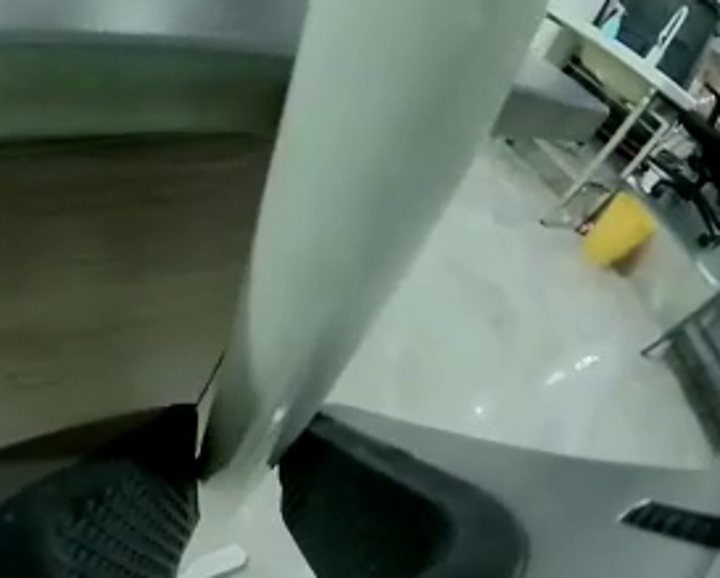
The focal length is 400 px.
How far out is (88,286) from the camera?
0.123 m

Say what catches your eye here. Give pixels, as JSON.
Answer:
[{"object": "white handle", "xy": [367, 72]}]

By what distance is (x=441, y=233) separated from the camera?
1.420m

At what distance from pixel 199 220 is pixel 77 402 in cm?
16.9

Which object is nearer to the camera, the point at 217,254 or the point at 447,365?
the point at 217,254

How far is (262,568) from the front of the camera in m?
0.617

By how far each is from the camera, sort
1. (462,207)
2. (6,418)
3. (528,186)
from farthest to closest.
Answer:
1. (528,186)
2. (462,207)
3. (6,418)

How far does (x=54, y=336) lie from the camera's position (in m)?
0.138

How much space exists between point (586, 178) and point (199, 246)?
6.055 ft

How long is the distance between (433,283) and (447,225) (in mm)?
319

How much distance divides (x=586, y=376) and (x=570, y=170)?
966 millimetres

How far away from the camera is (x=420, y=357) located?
3.455 ft

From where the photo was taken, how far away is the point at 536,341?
1.305 meters

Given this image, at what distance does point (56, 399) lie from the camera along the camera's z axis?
189 millimetres

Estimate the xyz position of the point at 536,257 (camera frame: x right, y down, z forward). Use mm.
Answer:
(703, -109, 1623)

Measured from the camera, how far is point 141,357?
190 mm

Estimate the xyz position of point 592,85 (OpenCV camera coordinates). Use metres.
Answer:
(1.381, -1.066, 2.079)

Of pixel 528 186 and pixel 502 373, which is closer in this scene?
pixel 502 373
